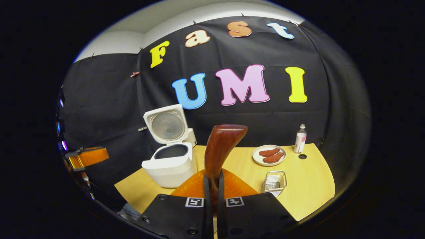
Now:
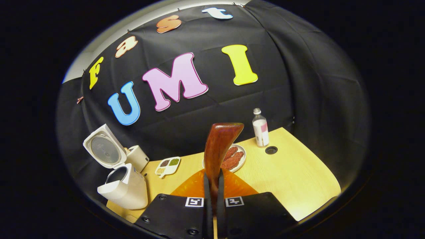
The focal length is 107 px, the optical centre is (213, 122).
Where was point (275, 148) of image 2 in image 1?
[305, 156]
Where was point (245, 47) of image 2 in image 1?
[303, 71]
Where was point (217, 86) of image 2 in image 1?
[276, 98]
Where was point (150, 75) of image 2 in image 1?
[223, 73]
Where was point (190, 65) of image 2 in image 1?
[260, 76]
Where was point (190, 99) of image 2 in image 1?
[253, 103]
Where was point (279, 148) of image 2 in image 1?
[308, 156]
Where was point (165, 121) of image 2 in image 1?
[225, 115]
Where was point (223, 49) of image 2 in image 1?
[286, 69]
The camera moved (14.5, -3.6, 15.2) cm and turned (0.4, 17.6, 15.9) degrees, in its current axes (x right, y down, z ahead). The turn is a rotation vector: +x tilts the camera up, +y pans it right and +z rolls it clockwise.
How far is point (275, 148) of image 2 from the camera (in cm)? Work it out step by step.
Same point in image 1: (305, 156)
Lens distortion: too large to triangulate
Estimated depth ≈ 37.7 cm
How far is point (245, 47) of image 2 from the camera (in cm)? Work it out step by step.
Same point in image 1: (303, 71)
Lens distortion: too large to triangulate
Estimated depth ≈ 47.5 cm
